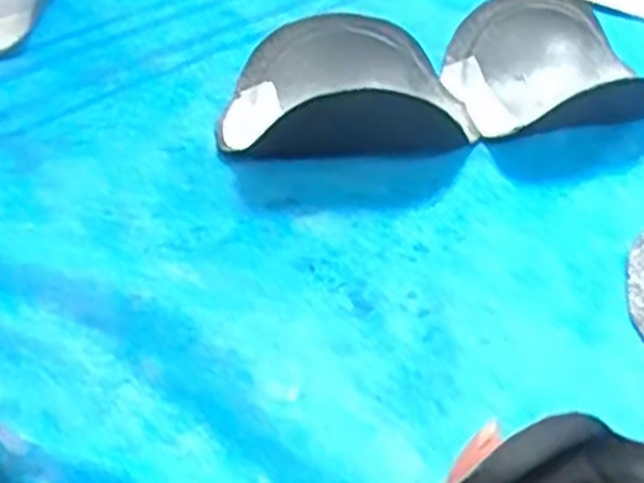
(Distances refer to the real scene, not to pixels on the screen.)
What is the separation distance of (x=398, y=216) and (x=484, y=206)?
4.7 centimetres

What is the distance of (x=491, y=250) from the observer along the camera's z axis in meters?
0.412

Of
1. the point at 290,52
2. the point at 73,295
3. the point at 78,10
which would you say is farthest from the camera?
the point at 78,10

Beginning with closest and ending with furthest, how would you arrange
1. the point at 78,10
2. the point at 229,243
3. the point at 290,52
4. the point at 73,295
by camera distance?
the point at 73,295 → the point at 229,243 → the point at 290,52 → the point at 78,10

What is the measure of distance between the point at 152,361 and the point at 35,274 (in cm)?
7.4

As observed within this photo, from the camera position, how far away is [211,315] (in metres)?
0.356

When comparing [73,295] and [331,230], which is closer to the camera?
[73,295]

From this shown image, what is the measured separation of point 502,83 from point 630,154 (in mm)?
84

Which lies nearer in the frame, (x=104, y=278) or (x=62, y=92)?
(x=104, y=278)

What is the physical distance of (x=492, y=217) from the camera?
432 millimetres

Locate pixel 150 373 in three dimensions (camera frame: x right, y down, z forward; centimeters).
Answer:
(-6.9, 5.3, 34.1)

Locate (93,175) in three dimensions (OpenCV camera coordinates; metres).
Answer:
(-0.119, -0.034, 0.444)

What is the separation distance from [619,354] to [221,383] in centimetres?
16.9

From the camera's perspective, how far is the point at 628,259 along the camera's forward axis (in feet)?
1.344

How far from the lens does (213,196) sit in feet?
1.409

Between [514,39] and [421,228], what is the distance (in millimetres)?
167

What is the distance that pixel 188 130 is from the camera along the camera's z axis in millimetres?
475

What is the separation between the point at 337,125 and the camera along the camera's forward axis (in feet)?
1.437

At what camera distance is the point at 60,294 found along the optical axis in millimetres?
367

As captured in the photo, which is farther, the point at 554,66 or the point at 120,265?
the point at 554,66

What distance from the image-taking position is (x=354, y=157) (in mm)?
456

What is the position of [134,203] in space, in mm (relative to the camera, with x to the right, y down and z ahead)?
(-94, -19, 425)

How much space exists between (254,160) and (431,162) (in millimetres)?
95
